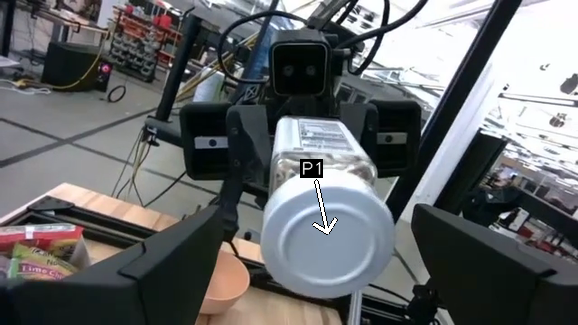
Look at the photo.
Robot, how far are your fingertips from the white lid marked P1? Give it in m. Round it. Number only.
0.02
